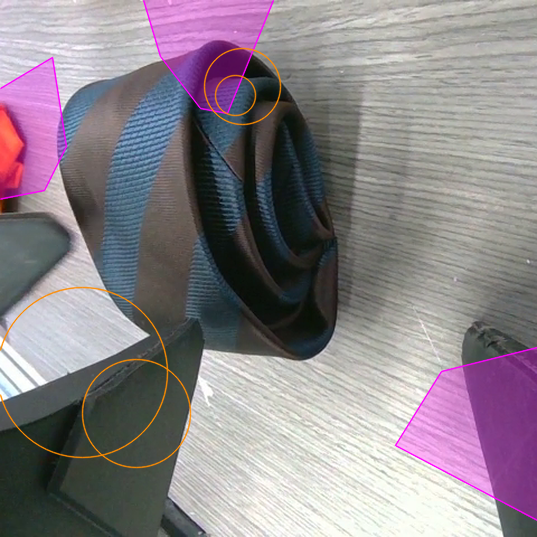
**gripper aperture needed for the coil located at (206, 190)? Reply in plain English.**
Best guess: 7.9 centimeters.

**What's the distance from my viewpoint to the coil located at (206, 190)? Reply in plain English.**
Close to 13.1 centimeters.

